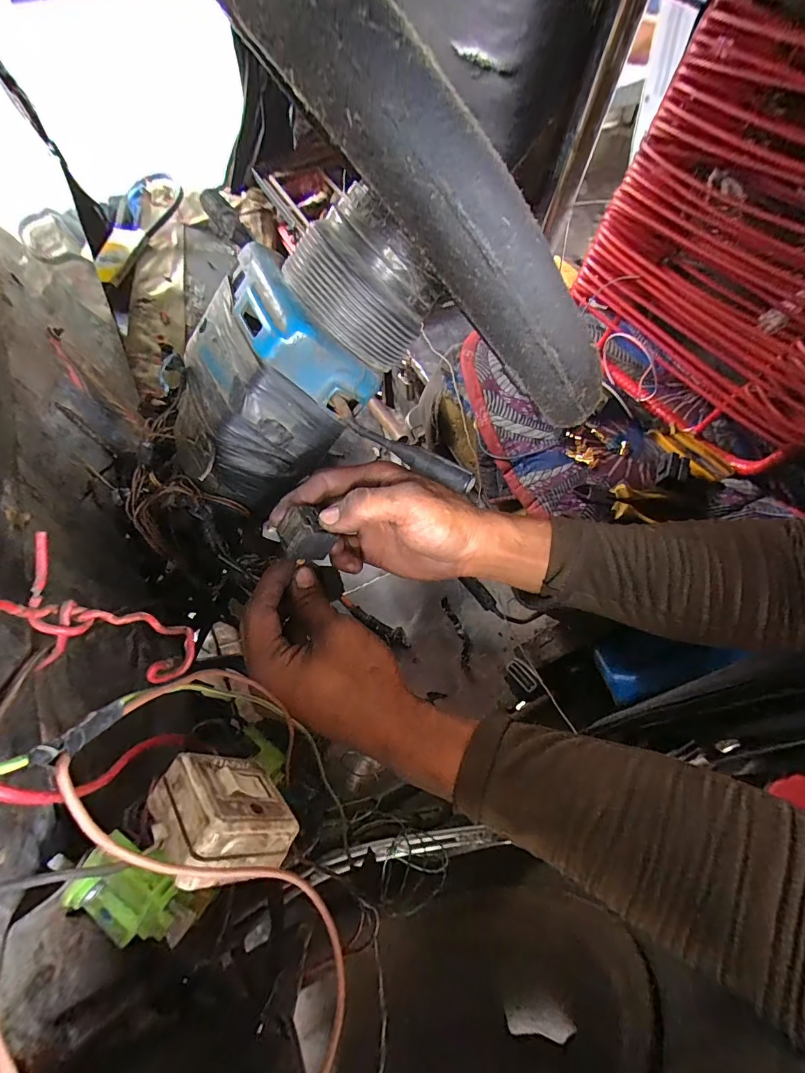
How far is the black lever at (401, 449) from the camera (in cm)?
28.7
